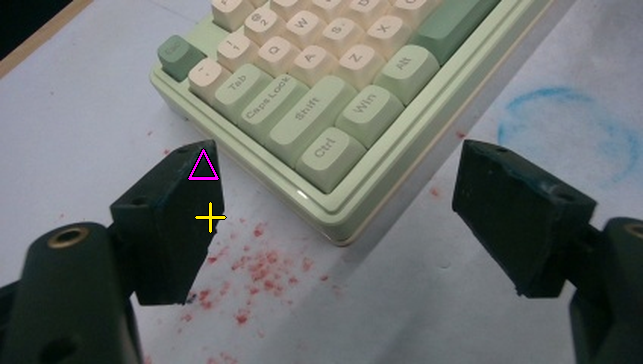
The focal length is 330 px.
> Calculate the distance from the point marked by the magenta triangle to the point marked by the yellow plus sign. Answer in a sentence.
My estimate is 0.016 m.
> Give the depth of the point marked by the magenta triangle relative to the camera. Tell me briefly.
About 0.092 m.
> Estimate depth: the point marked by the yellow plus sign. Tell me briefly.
Depth: 0.096 m.
